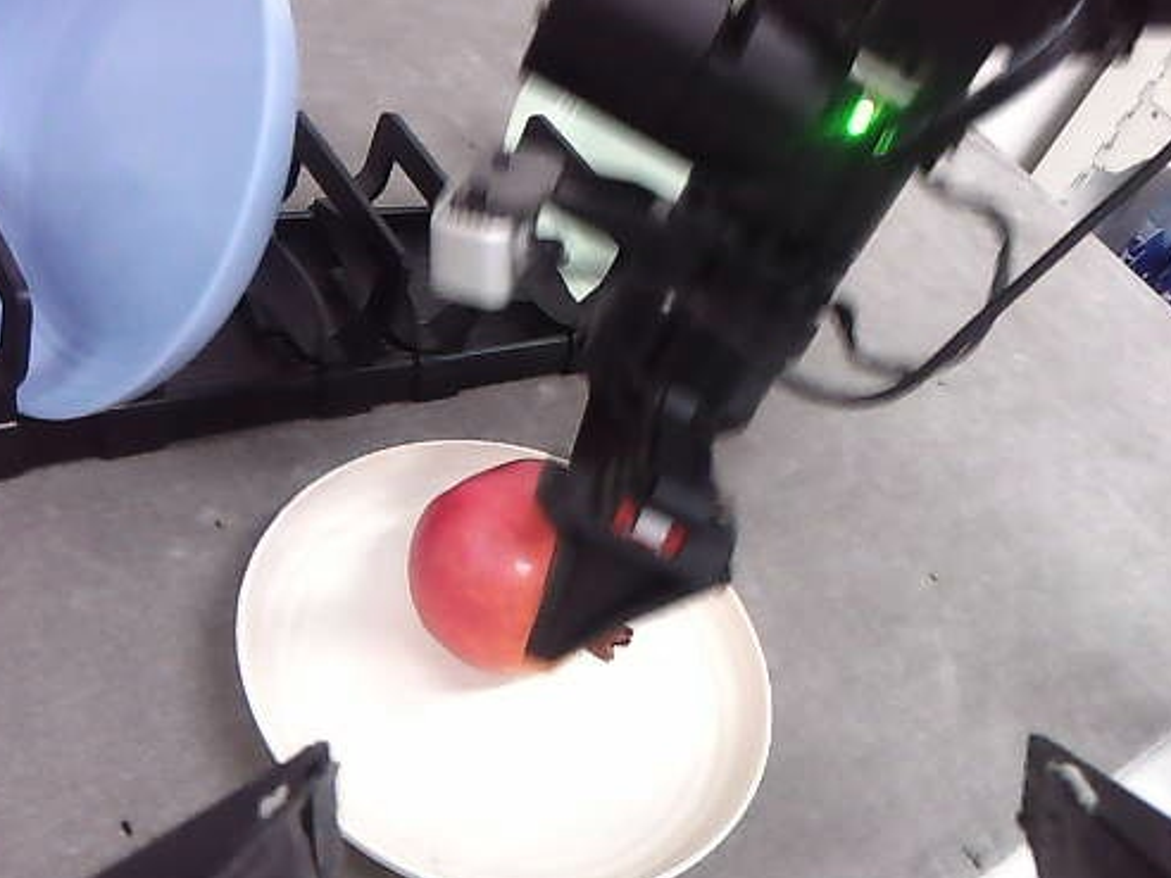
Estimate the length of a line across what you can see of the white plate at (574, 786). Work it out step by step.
True size ≈ 20.5 cm
Opposite edges: (272, 524), (717, 843)
Size in the image = sqrt((717 - 272)^2 + (843 - 524)^2) = 548 px
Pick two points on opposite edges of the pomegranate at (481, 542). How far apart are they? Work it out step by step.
True size ≈ 6.9 cm
Opposite edges: (481, 474), (481, 667)
Size in the image = 667 - 474 = 193 px
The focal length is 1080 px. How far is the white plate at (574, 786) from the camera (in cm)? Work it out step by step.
Distance from the camera = focal length * true size / size in the image = 1080 * 20.5 / 548 = 40.4 cm
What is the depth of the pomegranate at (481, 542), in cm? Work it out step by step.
Distance from the camera = focal length * true size / size in the image = 1080 * 6.9 / 193 = 38.6 cm
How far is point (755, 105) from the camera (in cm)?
26.9
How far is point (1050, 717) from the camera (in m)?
0.545
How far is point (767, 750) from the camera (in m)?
0.430
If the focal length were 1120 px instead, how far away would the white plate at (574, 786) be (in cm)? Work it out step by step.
Distance from the camera = focal length * true size / size in the image = 1120 * 20.5 / 548 = 41.9 cm
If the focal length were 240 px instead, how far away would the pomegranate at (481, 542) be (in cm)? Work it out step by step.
Distance from the camera = focal length * true size / size in the image = 240 * 6.9 / 193 = 8.6 cm
